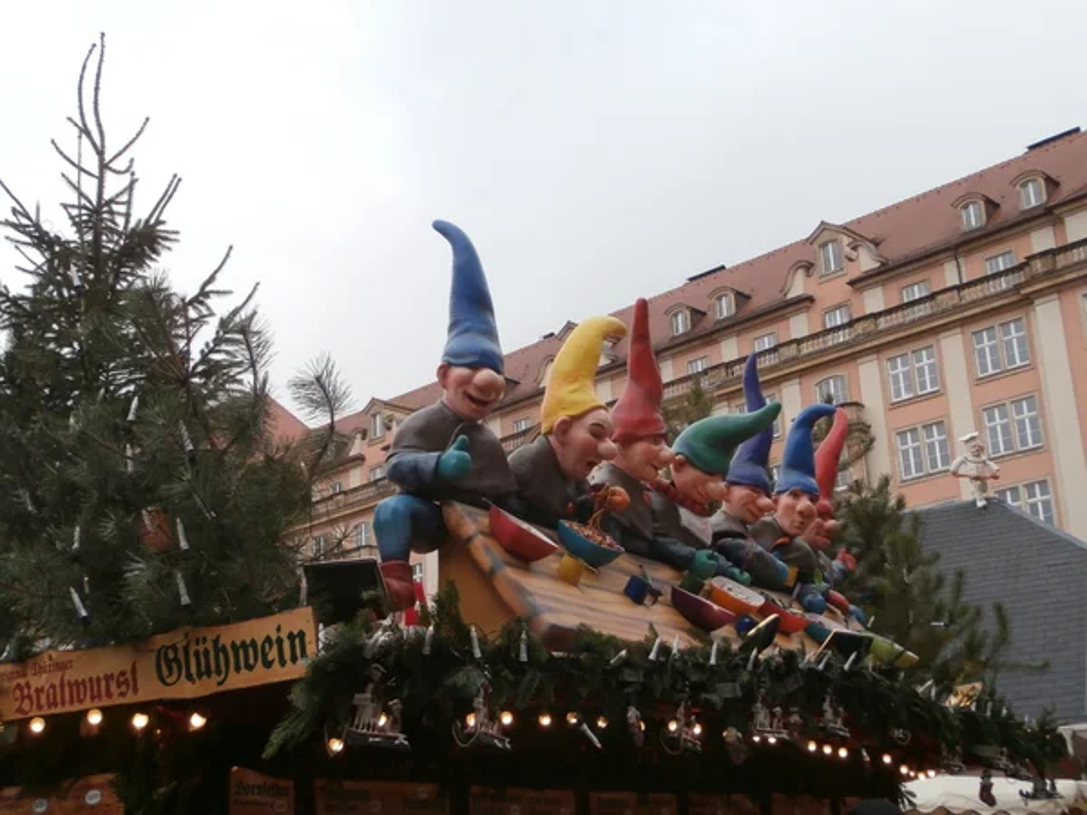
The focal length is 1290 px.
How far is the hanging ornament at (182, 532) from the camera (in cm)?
635.0
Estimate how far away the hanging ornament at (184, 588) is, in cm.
617.6
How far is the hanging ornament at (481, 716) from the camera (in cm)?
607.8
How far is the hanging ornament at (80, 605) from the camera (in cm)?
628.5
